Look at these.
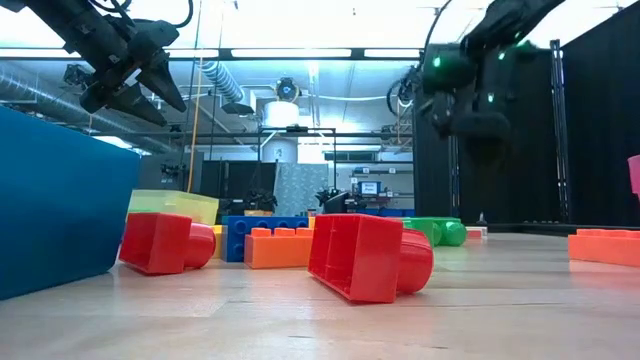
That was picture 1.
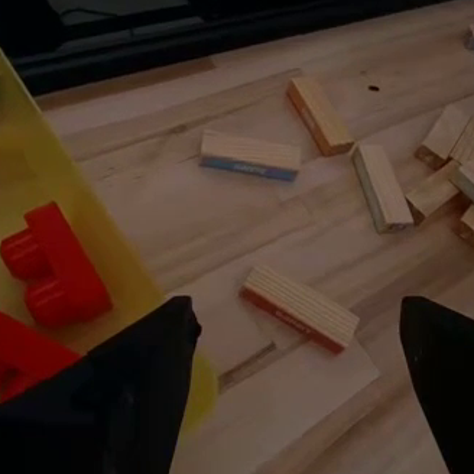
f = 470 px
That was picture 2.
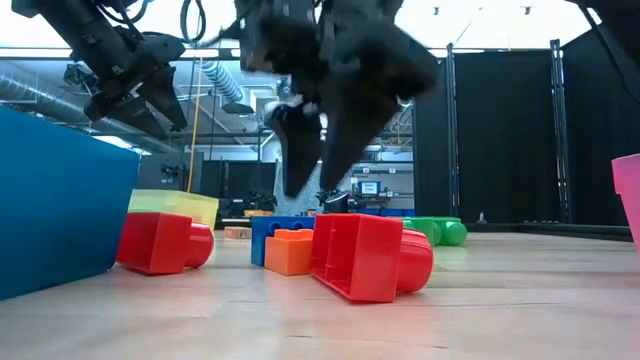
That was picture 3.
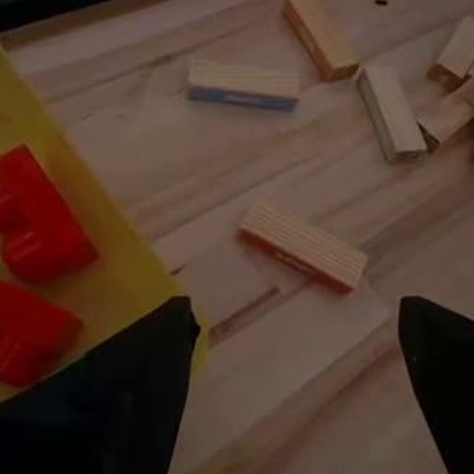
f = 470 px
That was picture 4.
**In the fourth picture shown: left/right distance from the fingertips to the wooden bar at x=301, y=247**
1.5 centimetres to the right

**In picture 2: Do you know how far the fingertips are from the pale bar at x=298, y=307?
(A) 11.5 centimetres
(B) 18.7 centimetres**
B

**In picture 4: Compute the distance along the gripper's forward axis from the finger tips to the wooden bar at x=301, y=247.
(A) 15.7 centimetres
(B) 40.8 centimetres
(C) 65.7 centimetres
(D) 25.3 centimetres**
A

